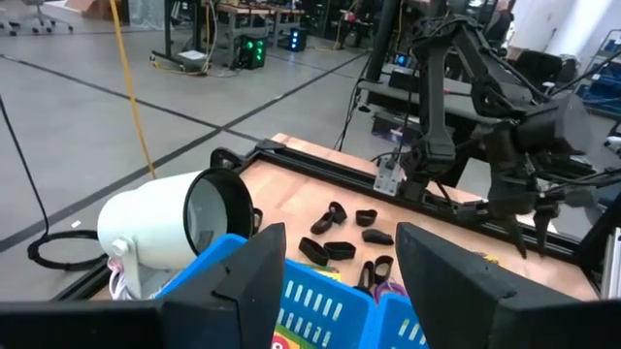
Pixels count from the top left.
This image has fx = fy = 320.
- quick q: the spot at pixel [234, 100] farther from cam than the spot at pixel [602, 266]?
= Yes
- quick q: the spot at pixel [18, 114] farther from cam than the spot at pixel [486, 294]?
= Yes
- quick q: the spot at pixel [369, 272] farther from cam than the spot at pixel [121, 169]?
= No
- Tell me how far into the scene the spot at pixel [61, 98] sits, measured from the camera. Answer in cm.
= 278
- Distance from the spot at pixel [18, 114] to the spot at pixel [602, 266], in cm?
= 341
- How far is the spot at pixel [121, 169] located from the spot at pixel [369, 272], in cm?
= 208
